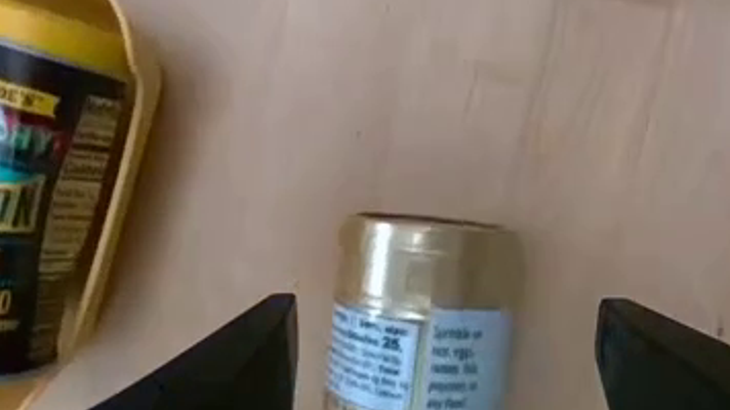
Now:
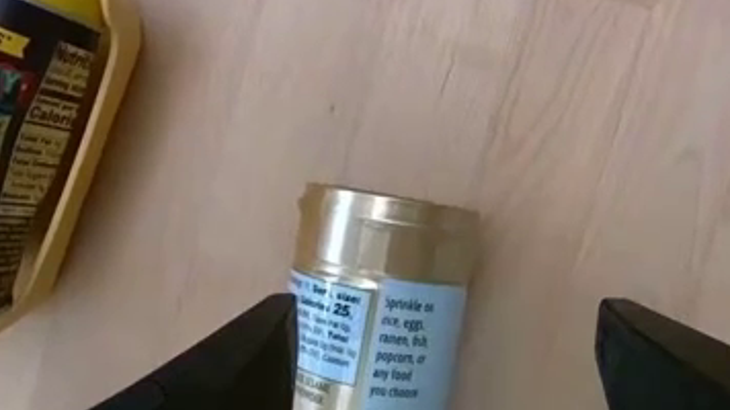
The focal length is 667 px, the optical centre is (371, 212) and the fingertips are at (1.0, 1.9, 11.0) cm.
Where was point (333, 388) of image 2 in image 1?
out of view
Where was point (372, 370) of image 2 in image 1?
[426, 401]
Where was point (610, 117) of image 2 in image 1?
[638, 123]
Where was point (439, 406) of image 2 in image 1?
out of view
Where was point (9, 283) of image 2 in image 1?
[53, 339]
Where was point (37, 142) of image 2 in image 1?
[72, 196]
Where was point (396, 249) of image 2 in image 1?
[440, 278]
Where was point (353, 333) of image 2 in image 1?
[404, 365]
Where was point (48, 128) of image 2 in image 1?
[81, 181]
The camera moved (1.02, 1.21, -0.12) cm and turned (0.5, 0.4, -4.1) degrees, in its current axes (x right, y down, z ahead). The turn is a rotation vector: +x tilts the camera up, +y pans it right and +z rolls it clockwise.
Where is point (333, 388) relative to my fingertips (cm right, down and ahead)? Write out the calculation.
In image 1: out of view, so can't triangulate
Depth ≈ 20.1 cm
Right of the camera = (x - centre x) × depth / focal length = (333 - 371) × 20.1 / 667 = -1.1 cm
Down from the camera = (y - centre y) × depth / focal length = (388 - 212) × 20.1 / 667 = 5.3 cm
From the fingertips = (right, down, depth) - fingertips = (-1.1, 5.3, 20.1) - (1.0, 1.9, 11.0) = (-2.1, 3.4, 9.1) cm
Between the fingers? no
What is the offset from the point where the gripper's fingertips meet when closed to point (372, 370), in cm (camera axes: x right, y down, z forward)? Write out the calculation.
In image 1: (426, 401)
Lens distortion: small
Corrected for the turn = (426, 401) rotated by (-0.5, -0.4, 4.1) degrees = (408, 410)
Disparity in y = 410 - 370 = 40 px
Pixels from centre = 410 - 212 = 198 px
Depth = (focal length × move down - pixels from centre × move ahead) / disparity = (667 × 1.21 - 198 × (-0.12)) / 40 = (807.07 - (-23.76)) / 40 = 830.83 / 40 = 20.8 cm
Right of the camera = (x - centre x) × depth / focal length = (372 - 371) × 20.8 / 667 = 0.0 cm
Down from the camera = (y - centre y) × depth / focal length = (370 - 212) × 20.8 / 667 = 4.9 cm
From the fingertips = (right, down, depth) - fingertips = (0.0, 4.9, 20.8) - (1.0, 1.9, 11.0) = (-1.0, 3.0, 9.8) cm
Between the fingers? no
